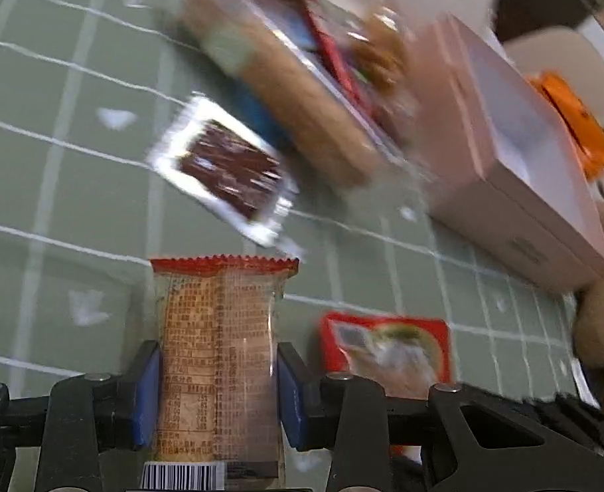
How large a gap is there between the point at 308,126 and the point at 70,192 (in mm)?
128

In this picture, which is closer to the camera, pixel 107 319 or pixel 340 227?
pixel 107 319

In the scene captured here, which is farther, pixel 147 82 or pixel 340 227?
pixel 340 227

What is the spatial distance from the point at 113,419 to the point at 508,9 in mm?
1944

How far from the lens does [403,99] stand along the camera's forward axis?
347 mm

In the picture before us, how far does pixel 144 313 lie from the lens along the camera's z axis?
0.186 m

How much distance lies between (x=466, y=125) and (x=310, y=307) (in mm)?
188

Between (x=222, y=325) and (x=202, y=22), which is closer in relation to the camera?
(x=222, y=325)

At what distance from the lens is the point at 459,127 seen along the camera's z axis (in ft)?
1.132

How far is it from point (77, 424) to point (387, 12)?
352 millimetres

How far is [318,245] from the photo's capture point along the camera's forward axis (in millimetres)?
264

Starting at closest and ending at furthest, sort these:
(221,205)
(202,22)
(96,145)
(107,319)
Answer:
(107,319), (96,145), (221,205), (202,22)

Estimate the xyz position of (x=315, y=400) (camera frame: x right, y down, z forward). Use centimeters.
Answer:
(0.4, 3.4, 10.7)

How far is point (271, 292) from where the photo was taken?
160 millimetres

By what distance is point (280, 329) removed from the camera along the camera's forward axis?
0.737ft

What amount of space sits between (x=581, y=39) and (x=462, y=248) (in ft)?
4.301

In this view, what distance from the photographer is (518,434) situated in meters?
0.081

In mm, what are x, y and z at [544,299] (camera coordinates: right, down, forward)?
(224, 48, 415)

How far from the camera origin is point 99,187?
19.8cm

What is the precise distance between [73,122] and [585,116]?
1.885 ft

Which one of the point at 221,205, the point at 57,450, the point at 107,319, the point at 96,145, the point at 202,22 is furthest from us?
the point at 202,22

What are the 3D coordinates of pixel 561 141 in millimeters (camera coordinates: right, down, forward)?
(291, -109, 486)

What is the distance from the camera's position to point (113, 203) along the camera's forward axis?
19.9 centimetres
